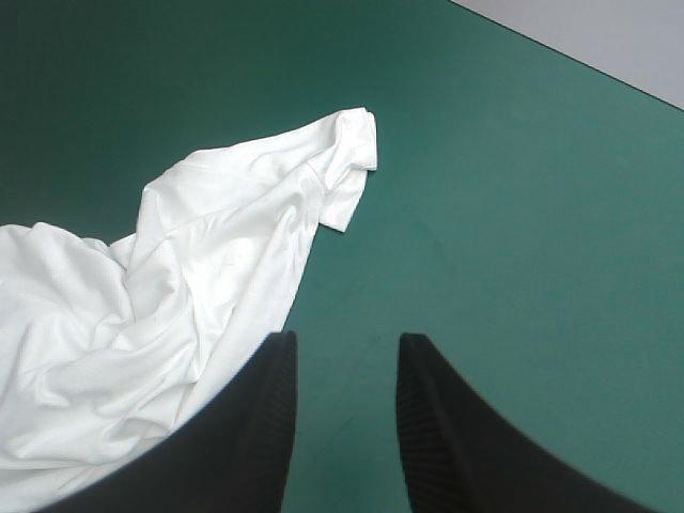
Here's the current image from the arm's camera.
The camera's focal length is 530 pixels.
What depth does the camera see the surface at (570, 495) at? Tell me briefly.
The camera depth at the surface at (570, 495) is 6.3 centimetres.
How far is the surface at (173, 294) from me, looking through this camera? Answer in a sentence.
The camera is separated from the surface at (173, 294) by 38.6 centimetres.
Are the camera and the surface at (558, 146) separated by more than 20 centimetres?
Yes
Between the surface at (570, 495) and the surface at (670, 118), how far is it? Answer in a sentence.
Taking depth into account, the surface at (670, 118) and the surface at (570, 495) are 54.2 centimetres apart.
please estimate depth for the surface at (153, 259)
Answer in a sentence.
From the look of it, the surface at (153, 259) is 39.4 centimetres from the camera.
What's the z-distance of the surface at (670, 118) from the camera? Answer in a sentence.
In camera coordinates, the surface at (670, 118) has a depth of 50.3 centimetres.
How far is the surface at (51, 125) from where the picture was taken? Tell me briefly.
The surface at (51, 125) sits 50.2 centimetres from the camera.
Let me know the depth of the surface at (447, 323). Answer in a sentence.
Relative to the camera, the surface at (447, 323) sits at a depth of 42.6 centimetres.
